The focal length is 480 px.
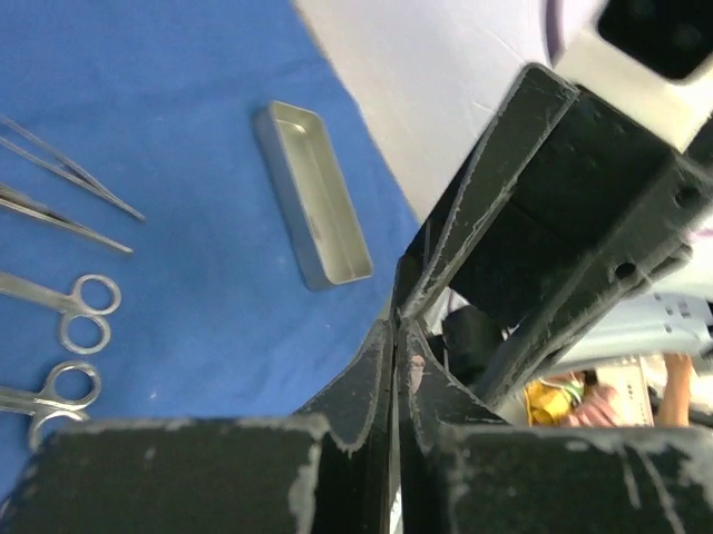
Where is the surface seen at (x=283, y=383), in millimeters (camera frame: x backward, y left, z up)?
(-423, 62, -101)

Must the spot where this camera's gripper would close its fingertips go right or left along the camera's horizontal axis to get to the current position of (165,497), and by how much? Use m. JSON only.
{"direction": "left", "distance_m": 0.025}

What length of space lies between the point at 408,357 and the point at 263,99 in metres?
0.481

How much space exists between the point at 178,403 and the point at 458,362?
10.46 inches

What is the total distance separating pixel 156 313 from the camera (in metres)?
0.351

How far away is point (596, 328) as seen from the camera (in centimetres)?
45.1

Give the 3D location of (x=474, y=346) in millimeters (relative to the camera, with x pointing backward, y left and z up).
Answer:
(-474, -118, -80)

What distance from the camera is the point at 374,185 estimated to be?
2.202 ft

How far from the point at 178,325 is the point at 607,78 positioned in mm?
314

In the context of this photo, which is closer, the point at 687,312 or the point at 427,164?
the point at 687,312

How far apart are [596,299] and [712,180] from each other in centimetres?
5.7

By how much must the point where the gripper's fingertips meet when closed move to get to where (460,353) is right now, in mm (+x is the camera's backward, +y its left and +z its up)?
(-333, -94, -69)

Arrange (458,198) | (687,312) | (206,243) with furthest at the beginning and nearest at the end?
1. (687,312)
2. (206,243)
3. (458,198)

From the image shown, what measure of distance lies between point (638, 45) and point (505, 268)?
0.318 ft

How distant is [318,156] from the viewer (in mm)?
566

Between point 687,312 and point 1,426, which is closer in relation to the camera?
point 1,426

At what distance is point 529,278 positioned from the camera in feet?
0.648

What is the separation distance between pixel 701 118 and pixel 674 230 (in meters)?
0.045

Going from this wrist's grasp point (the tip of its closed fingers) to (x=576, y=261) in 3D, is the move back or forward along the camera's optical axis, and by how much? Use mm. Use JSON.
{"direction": "forward", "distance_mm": 21}

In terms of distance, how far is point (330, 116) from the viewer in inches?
24.85

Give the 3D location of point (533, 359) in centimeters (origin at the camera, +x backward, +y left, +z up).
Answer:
(-15.3, -5.8, -3.1)

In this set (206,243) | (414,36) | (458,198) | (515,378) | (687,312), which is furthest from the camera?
(414,36)

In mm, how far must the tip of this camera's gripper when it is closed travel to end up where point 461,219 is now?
47

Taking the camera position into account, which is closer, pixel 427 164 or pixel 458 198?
pixel 458 198

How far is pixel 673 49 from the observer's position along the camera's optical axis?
15.6 cm

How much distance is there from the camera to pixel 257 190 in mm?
476

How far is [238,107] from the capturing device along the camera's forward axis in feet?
1.619
